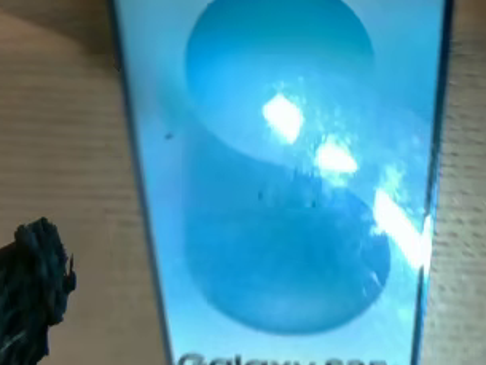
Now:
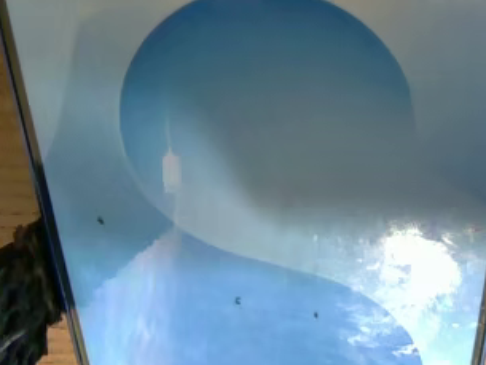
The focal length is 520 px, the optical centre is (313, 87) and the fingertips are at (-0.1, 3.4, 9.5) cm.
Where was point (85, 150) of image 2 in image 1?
[162, 87]
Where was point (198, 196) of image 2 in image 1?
[232, 117]
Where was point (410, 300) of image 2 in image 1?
[378, 192]
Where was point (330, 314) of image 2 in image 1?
[323, 205]
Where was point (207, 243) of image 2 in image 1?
[239, 151]
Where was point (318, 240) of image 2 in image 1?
[314, 148]
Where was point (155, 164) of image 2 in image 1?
[205, 95]
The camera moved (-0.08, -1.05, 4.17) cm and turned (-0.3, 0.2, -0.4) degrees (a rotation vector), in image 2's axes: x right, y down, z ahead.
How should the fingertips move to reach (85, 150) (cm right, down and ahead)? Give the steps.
Match in image 1: (162, 87)
Lens distortion: small
Without the rotation = (162, 87) rotated by (0.3, -0.2, 0.4) degrees = (160, 83)
Shift in x = 160 - 85 = 75 px
Pixels from centre = 160 - 313 = -153 px
Depth = (focal length * move right - pixels from centre * move ahead) / shift = (520 * (-0.08) - (-153) * 4.17) / 75 = (-41.6 - (-638.01)) / 75 = 596.41 / 75 = 8.0 cm
Right of the camera = (x - centre x) * depth / focal length = (85 - 313) * 8.0 / 520 = -3.5 cm
Down from the camera = (y - centre y) * depth / focal length = (150 - 87) * 8.0 / 520 = 1.0 cm
Offset = (right, down, depth) - fingertips = (-3.5, 1.0, 8.0) - (-0.1, 3.4, 9.5) = (-3.4, -2.4, -1.5) cm
Would the fingertips close on that exact spot? no
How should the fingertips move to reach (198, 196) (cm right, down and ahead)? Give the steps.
Match in image 1: (232, 117)
Lens distortion: small
Without the rotation = (232, 117) rotated by (0.3, -0.2, 0.4) degrees = (230, 114)
Shift in y = 114 - 196 = -82 px
Pixels from centre = 114 - 87 = 27 px
Depth = (focal length * move down - pixels from centre * move ahead) / shift = (520 * (-1.05) - 27 * 4.17) / (-82) = (-546 - 112.59) / (-82) = -658.59 / (-82) = 8.0 cm
Right of the camera = (x - centre x) * depth / focal length = (198 - 313) * 8.0 / 520 = -1.8 cm
Down from the camera = (y - centre y) * depth / focal length = (196 - 87) * 8.0 / 520 = 1.7 cm
Offset = (right, down, depth) - fingertips = (-1.8, 1.7, 8.0) - (-0.1, 3.4, 9.5) = (-1.7, -1.7, -1.5) cm
Would the fingertips close on that exact spot? no
